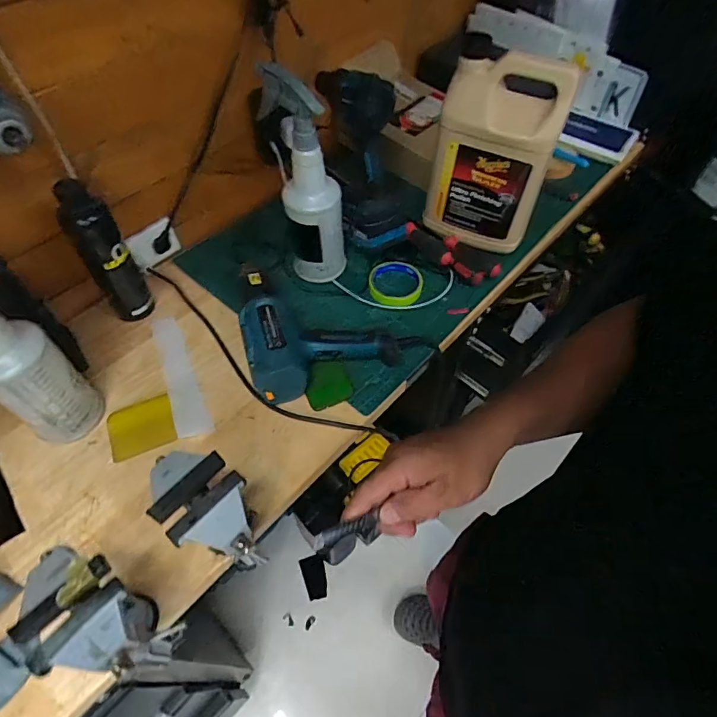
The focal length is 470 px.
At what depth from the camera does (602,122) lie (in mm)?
1013

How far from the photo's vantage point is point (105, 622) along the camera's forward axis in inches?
14.63

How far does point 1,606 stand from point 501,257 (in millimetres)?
826

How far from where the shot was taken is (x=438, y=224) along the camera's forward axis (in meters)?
0.81

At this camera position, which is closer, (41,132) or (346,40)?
(41,132)

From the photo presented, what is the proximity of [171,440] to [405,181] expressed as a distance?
24.69 inches

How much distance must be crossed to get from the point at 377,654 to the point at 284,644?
0.783 feet

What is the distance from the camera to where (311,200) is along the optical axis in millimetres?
640

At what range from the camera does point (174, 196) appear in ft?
2.62

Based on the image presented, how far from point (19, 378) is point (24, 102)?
0.32 m

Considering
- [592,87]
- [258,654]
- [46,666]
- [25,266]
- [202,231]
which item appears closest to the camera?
[46,666]

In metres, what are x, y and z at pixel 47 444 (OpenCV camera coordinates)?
(-0.401, 0.111, 0.603)

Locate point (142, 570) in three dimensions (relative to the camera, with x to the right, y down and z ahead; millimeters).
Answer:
(-242, 237, 524)

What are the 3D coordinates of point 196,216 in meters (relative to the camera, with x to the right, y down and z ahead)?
(-0.296, -0.258, 0.853)

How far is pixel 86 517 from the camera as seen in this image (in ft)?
1.82

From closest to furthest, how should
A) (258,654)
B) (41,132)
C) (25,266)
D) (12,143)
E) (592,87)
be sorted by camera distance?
(12,143) < (41,132) < (25,266) < (592,87) < (258,654)

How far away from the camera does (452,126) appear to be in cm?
69.1

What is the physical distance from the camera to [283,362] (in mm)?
614

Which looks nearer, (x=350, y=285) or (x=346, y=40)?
(x=350, y=285)

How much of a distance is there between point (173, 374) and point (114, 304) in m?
0.15

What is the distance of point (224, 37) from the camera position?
76.4 centimetres

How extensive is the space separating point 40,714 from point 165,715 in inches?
11.70

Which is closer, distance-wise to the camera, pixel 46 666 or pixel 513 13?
pixel 46 666
